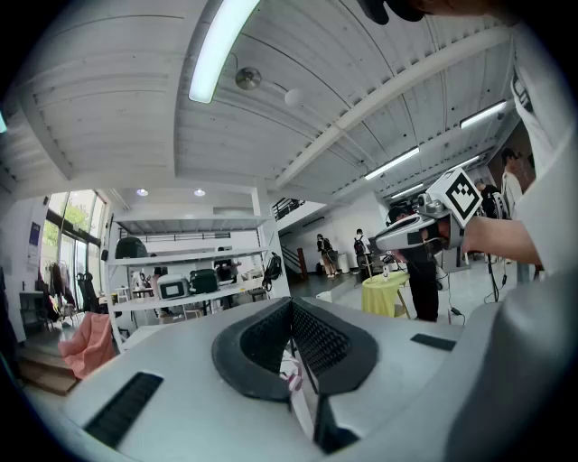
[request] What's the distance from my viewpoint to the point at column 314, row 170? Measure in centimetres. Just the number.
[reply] 276.9
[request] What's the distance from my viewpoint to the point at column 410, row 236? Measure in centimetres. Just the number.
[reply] 17.3
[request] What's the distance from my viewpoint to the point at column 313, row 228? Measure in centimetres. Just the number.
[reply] 584.2
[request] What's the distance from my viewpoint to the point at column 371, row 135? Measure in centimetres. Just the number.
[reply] 185.9
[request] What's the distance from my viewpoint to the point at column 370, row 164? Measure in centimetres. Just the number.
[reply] 274.9
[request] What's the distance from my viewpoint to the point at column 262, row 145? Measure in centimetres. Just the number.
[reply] 182.0
